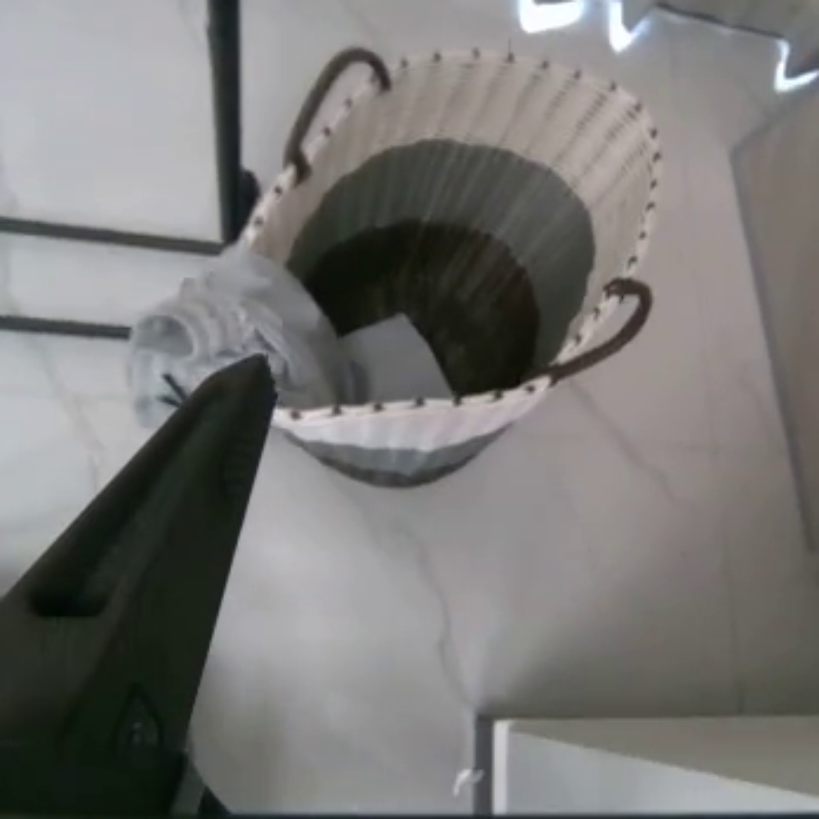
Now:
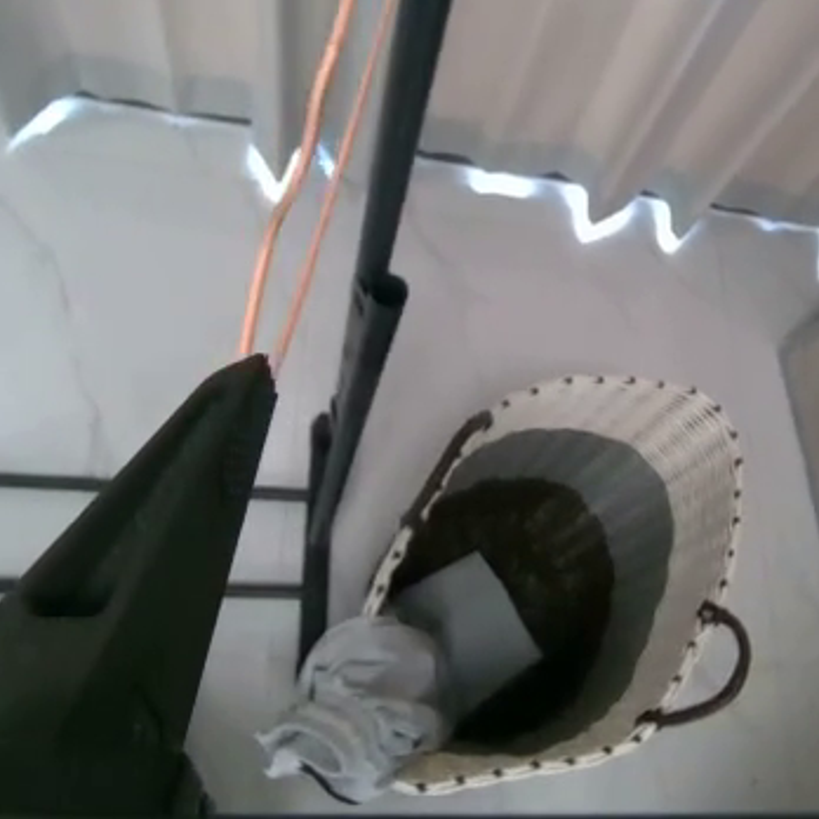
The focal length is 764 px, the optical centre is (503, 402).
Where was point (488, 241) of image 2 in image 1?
[427, 22]
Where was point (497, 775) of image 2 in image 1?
[376, 409]
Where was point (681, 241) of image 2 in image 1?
[631, 38]
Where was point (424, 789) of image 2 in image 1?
[298, 417]
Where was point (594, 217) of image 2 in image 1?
[537, 1]
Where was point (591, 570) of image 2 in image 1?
[519, 325]
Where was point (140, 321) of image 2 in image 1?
[50, 71]
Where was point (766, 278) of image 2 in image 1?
[720, 84]
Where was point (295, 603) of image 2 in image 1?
hidden
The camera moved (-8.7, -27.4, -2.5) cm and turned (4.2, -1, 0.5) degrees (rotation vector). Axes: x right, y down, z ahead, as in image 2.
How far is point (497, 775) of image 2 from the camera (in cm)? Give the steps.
In image 1: (376, 409)
Lens distortion: small
With the camera's turn undone = (376, 409) rotated by (-4.2, 1, -0.5) degrees = (390, 466)
Disparity in y = 466 - 775 = -309 px
Pixels from centre = 466 - 402 = 64 px
Depth = (focal length · move down - pixels from centre · move ahead) / disparity = (764 · (-27.4) - 64 · (-2.5)) / (-309) = (-20933.6 - (-160)) / (-309) = -20773.6 / (-309) = 67.2 cm
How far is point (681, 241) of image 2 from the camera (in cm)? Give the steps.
In image 1: (631, 38)
Lens distortion: small
With the camera's turn undone = (631, 38) rotated by (-4.2, 1, -0.5) degrees = (638, 102)
Disparity in y = 102 - 241 = -139 px
Pixels from centre = 102 - 402 = -300 px
Depth = (focal length · move down - pixels from centre · move ahead) / disparity = (764 · (-27.4) - (-300) · (-2.5)) / (-139) = (-20933.6 - 750) / (-139) = -21683.6 / (-139) = 156.0 cm
